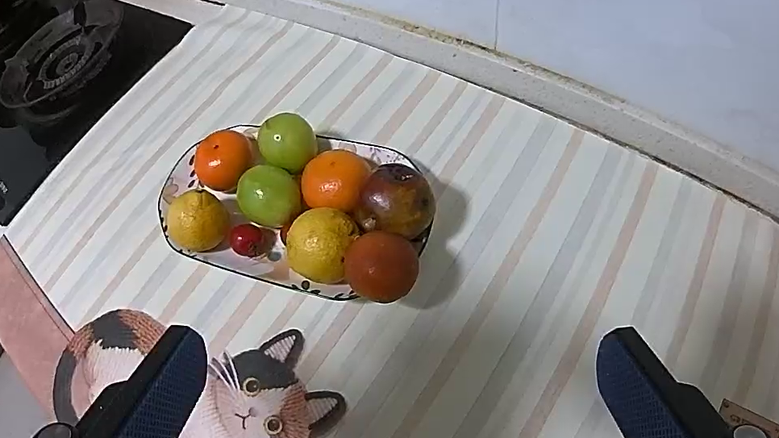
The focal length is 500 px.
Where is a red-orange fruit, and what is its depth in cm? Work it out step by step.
Location: (381, 264)
Endpoints: (344, 267), (418, 267)
Size in pixels = 418 - 344 = 74 px
True size ~ 5.4 cm
Distance from the camera = focal length * true size / size in pixels = 500 * 5.4 / 74 = 36.5 cm
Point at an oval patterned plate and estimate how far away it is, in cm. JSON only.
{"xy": [173, 239], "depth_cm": 41.9}
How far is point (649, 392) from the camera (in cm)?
8.6
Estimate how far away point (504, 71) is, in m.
0.504
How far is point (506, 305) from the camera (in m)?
0.403
